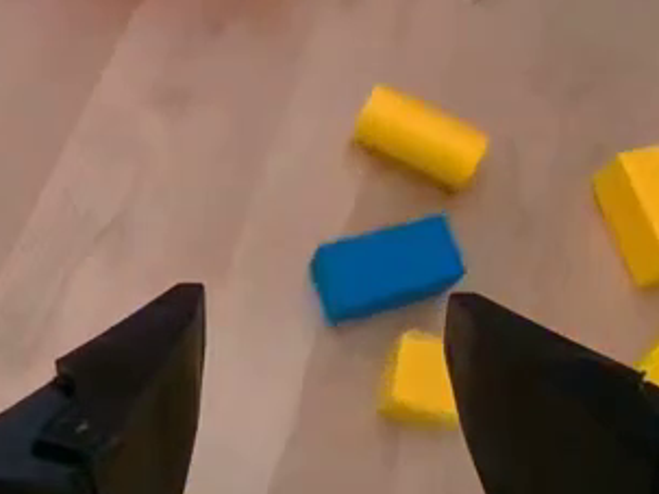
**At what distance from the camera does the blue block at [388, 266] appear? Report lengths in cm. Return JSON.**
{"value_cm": 30.3}

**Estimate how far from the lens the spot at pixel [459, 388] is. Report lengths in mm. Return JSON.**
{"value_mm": 112}

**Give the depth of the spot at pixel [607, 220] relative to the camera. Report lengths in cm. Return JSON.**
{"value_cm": 36.3}

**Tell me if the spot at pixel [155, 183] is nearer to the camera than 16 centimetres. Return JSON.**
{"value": false}

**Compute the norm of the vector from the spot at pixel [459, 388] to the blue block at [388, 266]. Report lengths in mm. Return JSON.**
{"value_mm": 191}

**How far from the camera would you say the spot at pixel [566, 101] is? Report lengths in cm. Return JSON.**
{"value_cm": 38.6}

